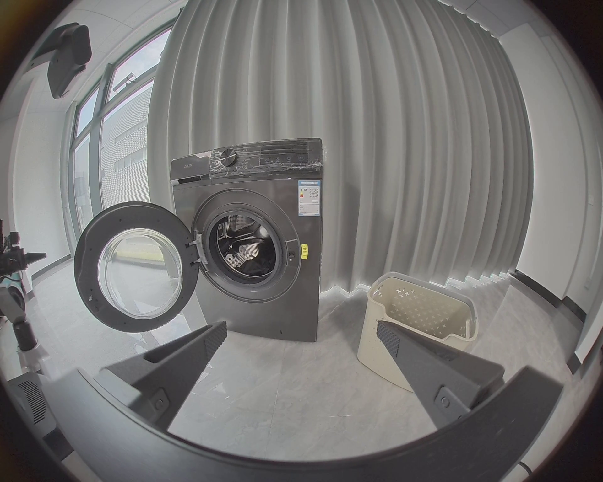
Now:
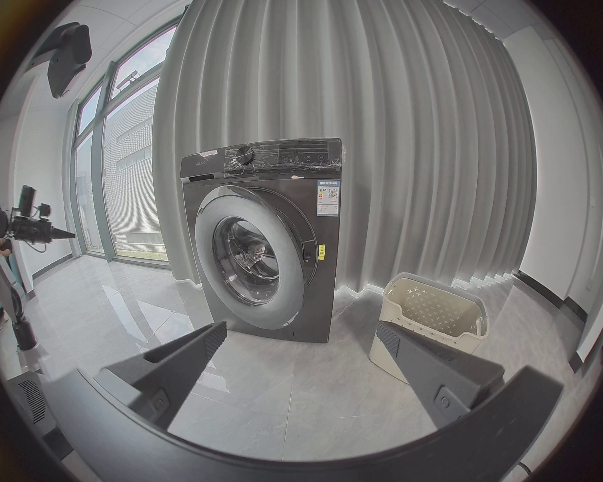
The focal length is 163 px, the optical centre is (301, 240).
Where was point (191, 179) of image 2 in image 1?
[180, 181]
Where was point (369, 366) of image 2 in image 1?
[357, 366]
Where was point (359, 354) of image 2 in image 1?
[347, 353]
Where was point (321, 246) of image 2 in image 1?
[304, 245]
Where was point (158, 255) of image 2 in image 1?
[154, 256]
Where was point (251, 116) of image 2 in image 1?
[241, 118]
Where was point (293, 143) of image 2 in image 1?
[275, 145]
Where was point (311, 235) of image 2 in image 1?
[294, 235]
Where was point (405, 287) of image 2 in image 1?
[394, 287]
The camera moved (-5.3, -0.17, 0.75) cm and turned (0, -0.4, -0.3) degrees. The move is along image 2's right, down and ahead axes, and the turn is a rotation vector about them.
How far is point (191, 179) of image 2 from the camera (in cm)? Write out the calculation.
Same point in image 1: (180, 181)
Lens distortion: too large to triangulate
Depth by eye ≈ 51.3 cm
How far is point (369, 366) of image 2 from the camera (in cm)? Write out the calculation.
Same point in image 1: (357, 366)
Lens distortion: too large to triangulate
Depth by eye ≈ 55.8 cm
